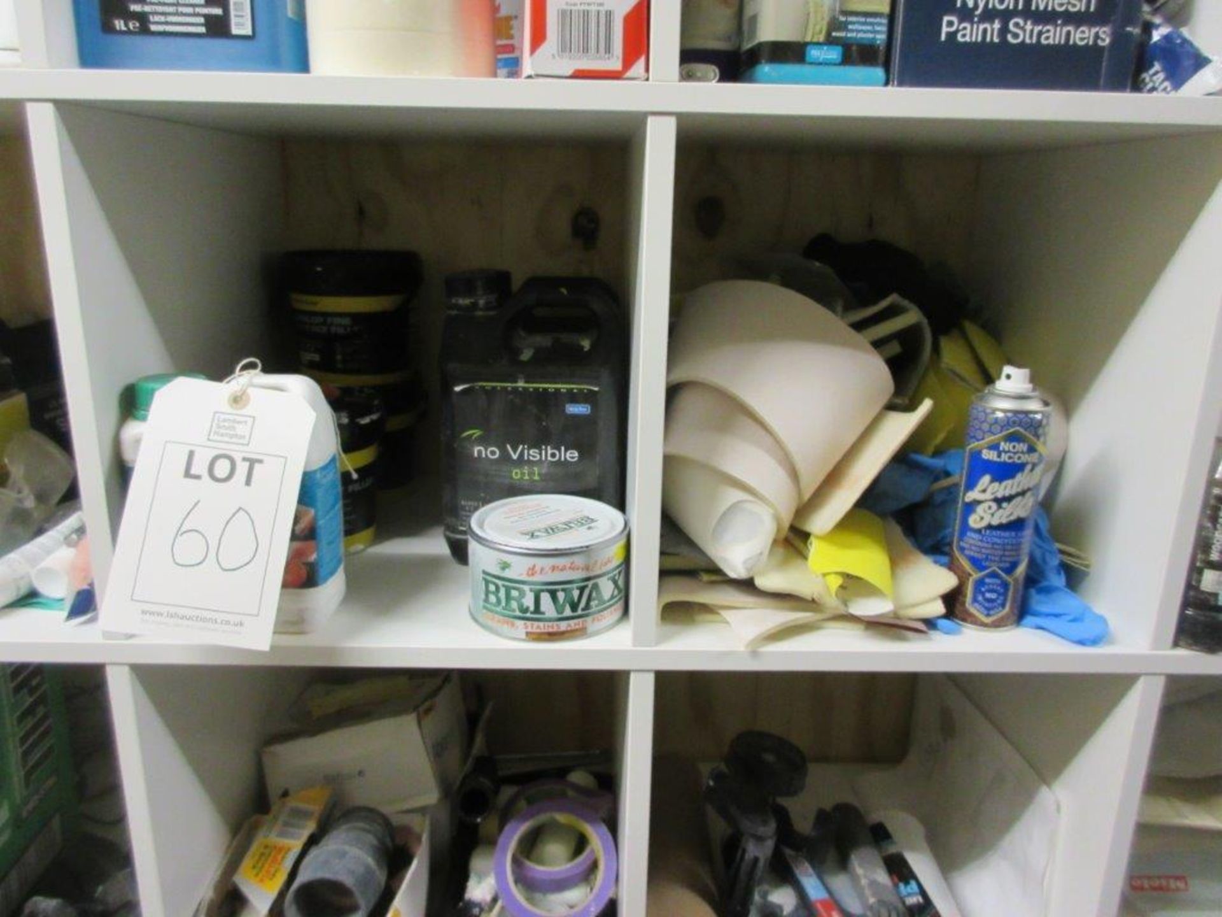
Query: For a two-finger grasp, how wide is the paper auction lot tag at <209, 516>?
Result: 10.1 centimetres
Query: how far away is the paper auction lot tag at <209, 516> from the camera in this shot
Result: 73.4 centimetres
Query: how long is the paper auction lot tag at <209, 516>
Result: 16.3 centimetres
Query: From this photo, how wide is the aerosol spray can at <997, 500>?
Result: 4.9 centimetres
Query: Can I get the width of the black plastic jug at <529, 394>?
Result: 13.5 centimetres
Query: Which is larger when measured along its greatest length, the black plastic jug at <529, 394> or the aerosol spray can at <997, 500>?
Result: the black plastic jug
